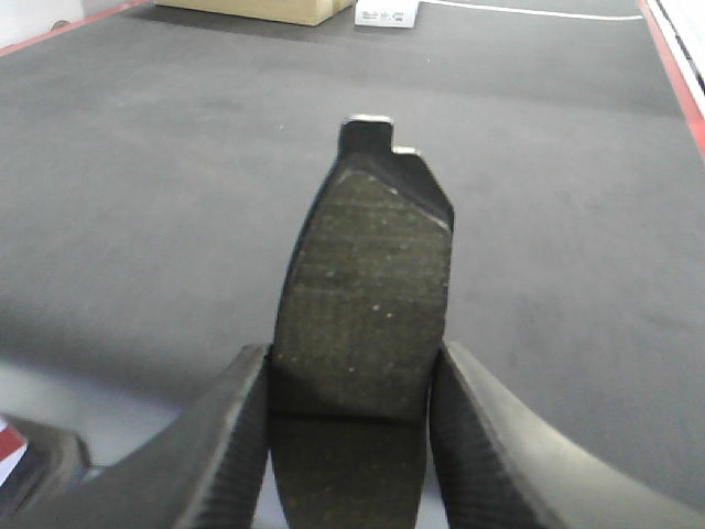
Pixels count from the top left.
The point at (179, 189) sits 67.7 cm from the camera.
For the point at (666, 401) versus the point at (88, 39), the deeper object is the point at (88, 39).
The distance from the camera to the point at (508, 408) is 8.9 cm.
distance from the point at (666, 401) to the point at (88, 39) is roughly 121.0 cm
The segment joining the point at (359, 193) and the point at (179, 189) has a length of 61.2 cm.
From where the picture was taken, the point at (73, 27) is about 122.1 cm away.
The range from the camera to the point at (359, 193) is 10.8 cm.
